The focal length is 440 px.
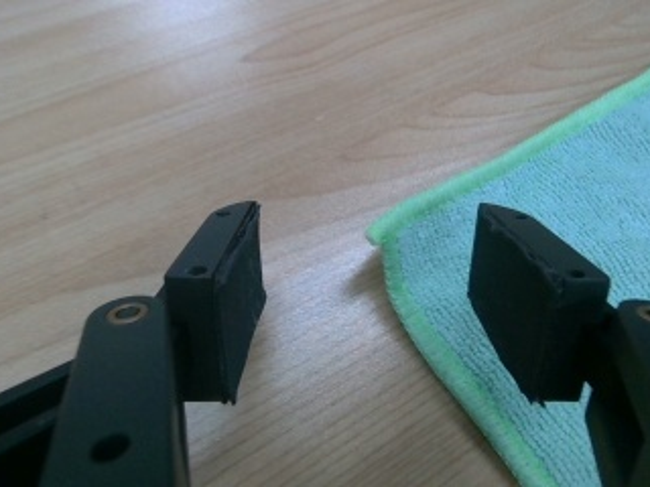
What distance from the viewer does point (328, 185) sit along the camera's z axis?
0.144 metres

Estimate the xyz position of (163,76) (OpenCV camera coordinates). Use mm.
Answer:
(-58, -60, 159)

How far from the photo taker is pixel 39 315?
121 mm

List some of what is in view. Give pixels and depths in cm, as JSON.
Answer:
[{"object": "cloth", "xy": [620, 203], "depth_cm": 14.9}]

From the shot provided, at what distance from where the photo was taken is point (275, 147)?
0.149 m

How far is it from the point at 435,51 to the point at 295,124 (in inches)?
2.67

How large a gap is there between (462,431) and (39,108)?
16.6 centimetres

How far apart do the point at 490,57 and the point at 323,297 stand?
12.2cm

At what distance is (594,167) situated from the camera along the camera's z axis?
15.5 centimetres

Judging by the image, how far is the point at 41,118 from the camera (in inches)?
5.80

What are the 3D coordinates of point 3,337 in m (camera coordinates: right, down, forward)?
(-0.084, 0.025, 0.118)

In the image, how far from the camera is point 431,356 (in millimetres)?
120

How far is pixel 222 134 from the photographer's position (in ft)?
0.491

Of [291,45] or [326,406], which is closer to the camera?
[326,406]

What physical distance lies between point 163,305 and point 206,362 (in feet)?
0.041

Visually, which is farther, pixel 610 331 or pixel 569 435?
pixel 569 435

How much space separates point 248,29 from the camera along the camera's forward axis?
17.2cm
